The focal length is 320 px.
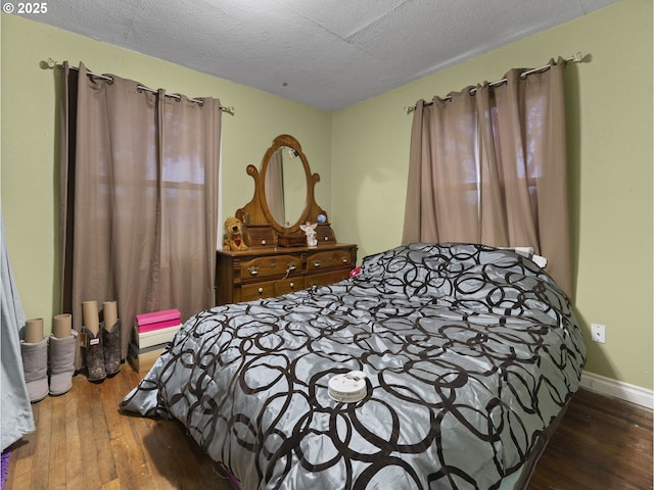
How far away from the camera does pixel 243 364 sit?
114 cm

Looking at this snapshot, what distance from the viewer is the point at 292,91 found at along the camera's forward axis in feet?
10.3

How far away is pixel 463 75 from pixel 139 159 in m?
2.61

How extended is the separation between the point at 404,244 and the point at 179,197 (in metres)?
1.90

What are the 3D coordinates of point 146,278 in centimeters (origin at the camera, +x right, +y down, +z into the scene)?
(-140, 26, 247)

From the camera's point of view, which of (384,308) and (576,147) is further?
(576,147)

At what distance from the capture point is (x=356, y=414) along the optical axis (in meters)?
0.83

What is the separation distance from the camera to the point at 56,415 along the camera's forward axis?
1.75 metres

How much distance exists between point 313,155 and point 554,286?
8.51ft

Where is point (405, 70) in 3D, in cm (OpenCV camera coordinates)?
(66, -148, 271)

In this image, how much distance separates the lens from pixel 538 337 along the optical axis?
1.38m

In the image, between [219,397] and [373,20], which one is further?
[373,20]

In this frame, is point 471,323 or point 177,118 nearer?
point 471,323

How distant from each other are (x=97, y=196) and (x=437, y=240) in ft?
8.52

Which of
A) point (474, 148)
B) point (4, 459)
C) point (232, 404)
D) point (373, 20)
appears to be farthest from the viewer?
point (474, 148)

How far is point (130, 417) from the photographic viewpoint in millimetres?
1734

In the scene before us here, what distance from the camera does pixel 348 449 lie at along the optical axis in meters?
0.75

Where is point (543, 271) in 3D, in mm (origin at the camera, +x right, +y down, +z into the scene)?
(1309, 158, 1932)

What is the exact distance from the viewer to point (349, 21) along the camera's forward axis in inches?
80.7

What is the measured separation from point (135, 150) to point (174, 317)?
4.23 feet

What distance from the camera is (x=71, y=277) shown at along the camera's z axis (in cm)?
220

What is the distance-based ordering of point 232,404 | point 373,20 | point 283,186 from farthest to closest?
point 283,186, point 373,20, point 232,404

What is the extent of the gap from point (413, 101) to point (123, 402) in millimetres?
3118
